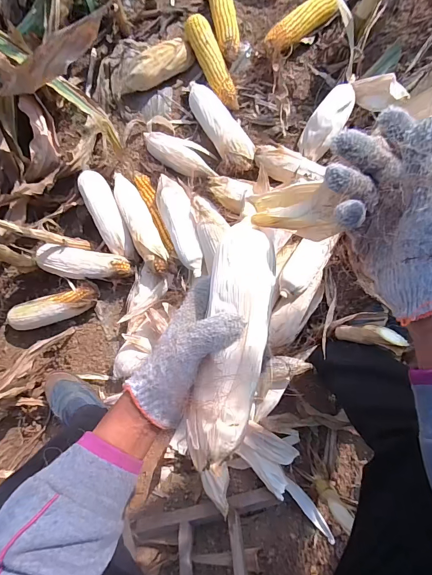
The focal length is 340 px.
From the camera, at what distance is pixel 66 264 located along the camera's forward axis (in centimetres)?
72.1

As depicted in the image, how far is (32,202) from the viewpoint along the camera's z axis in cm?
81.1

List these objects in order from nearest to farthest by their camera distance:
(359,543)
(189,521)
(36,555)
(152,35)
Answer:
1. (36,555)
2. (359,543)
3. (189,521)
4. (152,35)

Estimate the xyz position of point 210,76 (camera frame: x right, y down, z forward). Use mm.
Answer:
(-13, -482, 797)

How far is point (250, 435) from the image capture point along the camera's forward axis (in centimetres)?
66.3

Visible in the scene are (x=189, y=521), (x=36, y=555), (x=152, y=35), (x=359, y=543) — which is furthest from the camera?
(x=152, y=35)

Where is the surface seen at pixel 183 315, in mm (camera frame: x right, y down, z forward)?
(-31, 26, 316)

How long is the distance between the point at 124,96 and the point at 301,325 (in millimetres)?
667

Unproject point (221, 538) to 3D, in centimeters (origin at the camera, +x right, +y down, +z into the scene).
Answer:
(1.1, 51.8, 67.6)

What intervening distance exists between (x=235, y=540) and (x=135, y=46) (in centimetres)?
109.9

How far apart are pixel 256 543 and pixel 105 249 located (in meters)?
0.701

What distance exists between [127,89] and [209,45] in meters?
0.209

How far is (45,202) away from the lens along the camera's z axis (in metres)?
0.825

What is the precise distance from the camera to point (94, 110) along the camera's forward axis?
695 millimetres

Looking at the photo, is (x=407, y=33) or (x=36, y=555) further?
(x=407, y=33)

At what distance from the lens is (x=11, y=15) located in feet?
2.400

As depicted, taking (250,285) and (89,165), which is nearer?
(250,285)

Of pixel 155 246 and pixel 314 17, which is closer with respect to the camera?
pixel 155 246

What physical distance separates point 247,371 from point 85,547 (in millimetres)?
187

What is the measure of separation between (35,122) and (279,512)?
969 mm

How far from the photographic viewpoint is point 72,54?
483 mm

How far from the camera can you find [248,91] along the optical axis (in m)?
0.827

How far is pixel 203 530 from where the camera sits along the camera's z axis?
692 millimetres
